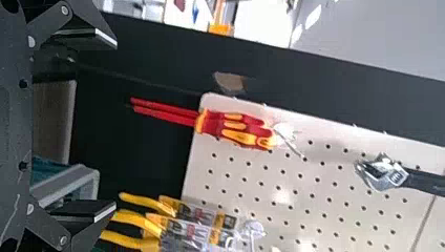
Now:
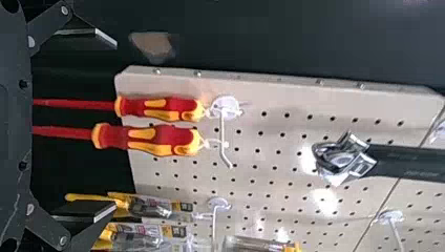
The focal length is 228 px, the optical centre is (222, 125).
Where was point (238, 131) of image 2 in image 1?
[287, 155]
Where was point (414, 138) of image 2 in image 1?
hidden
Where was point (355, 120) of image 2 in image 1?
hidden
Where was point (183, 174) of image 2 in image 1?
[230, 191]
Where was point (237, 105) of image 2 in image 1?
[291, 132]
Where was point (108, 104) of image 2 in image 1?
[193, 113]
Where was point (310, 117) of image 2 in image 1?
[346, 150]
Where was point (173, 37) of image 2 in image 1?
[246, 80]
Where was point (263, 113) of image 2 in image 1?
[310, 142]
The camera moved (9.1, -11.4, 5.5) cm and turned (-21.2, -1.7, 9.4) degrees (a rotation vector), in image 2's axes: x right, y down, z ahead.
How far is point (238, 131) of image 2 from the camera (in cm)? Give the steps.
Same point in image 1: (287, 155)
Lens distortion: small
With the camera's turn undone = (287, 155) rotated by (21.2, 1.7, -9.4) degrees = (294, 57)
Disparity in y = 57 - 131 = -74 px
Pixels from centre = 57 - 125 = -68 px
Depth = (focal length * move down - pixels from centre * move ahead) / disparity = (228 * (-11.4) - (-68) * 5.5) / (-74) = (-2599.2 - (-374)) / (-74) = -2225.2 / (-74) = 30.1 cm
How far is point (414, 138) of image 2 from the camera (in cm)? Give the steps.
Same point in image 1: hidden, so can't triangulate
Depth ~ 29.6 cm
